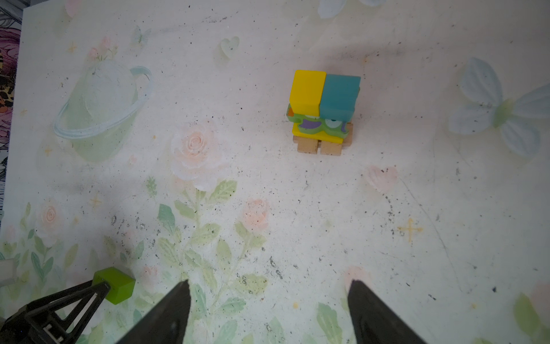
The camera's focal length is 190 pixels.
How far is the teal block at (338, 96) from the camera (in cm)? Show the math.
True span ≈ 3.0 cm
Opposite edges: (322, 93), (355, 100)
Span in the image = √((355 − 322)² + (100 − 93)²) = 34 px
Depth = focal length × true span ÷ span in the image = 190 × 3.0 ÷ 34 = 16.8 cm
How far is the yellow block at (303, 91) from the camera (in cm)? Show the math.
True span ≈ 2.9 cm
Opposite edges: (291, 89), (321, 94)
Span in the image = √((321 − 291)² + (94 − 89)²) = 30 px
Depth = focal length × true span ÷ span in the image = 190 × 2.9 ÷ 30 = 18.4 cm
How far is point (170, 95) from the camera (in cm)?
34.1
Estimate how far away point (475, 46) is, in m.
0.224
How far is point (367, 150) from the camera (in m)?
0.249
